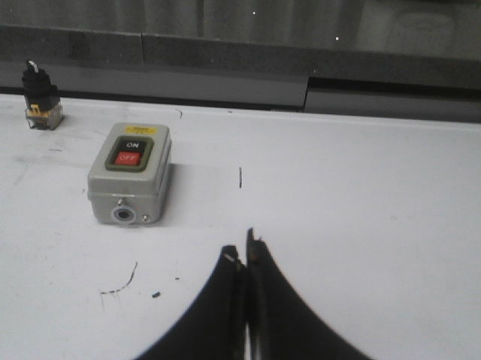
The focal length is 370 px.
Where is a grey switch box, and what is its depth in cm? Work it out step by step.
Position in the image: (129, 170)
Edges: (90, 171), (168, 176)
Size in the image = √((168 - 90)² + (176 - 171)²) = 78 px
Actual size ≈ 7.0 cm
Distance from the camera = focal length × actual size / size in the image = 370 × 7.0 / 78 = 33.2 cm
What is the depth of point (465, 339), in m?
0.26
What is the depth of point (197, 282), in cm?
28.3
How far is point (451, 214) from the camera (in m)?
0.37
